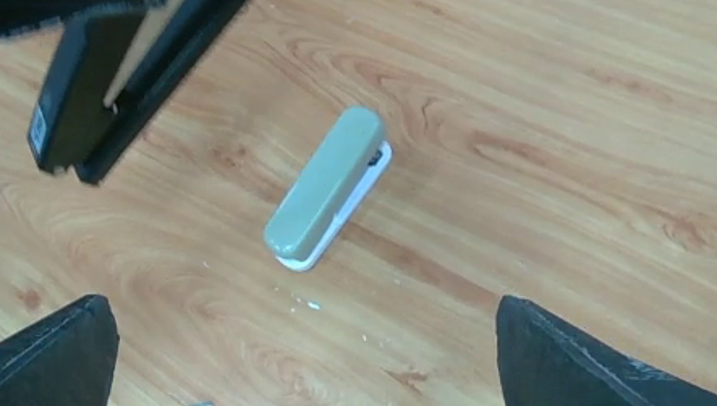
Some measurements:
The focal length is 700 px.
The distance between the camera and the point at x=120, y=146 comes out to 32 cm.
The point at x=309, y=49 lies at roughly 52 cm from the camera.
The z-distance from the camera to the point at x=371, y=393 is 40 cm.
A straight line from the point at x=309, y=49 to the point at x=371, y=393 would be 25 cm long.
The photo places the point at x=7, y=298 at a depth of 46 cm.
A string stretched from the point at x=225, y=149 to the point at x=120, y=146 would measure 17 cm.
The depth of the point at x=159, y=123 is 51 cm.
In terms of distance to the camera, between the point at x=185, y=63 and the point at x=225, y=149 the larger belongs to the point at x=225, y=149.
